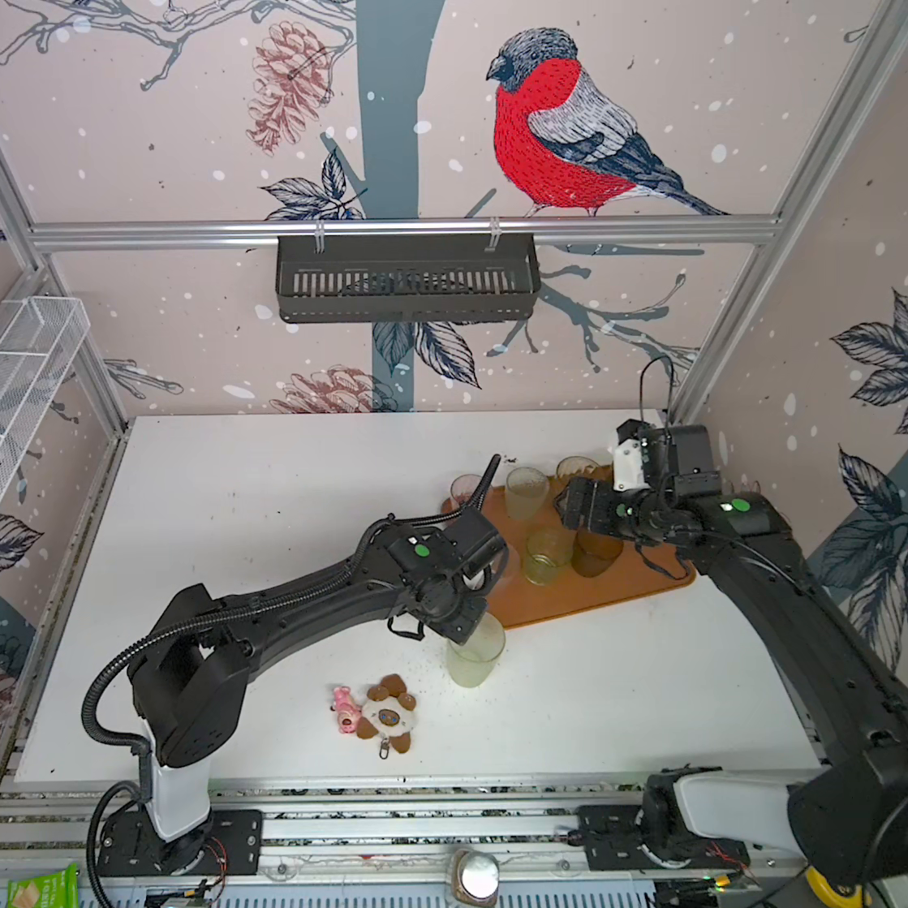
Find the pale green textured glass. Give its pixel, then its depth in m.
(526, 488), 1.058 m
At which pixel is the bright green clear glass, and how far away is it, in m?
(548, 553), 0.993 m
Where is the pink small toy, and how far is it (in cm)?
(348, 712), 81.4 cm
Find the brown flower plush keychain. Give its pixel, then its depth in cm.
(388, 708), 82.6 cm
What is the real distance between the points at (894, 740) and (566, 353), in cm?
86.0
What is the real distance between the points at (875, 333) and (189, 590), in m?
0.897
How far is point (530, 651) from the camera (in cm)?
90.7
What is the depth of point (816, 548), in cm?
88.0
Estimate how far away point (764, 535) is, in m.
0.526
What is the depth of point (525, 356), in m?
1.170
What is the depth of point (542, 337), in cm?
113.6
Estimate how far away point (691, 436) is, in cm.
59.9
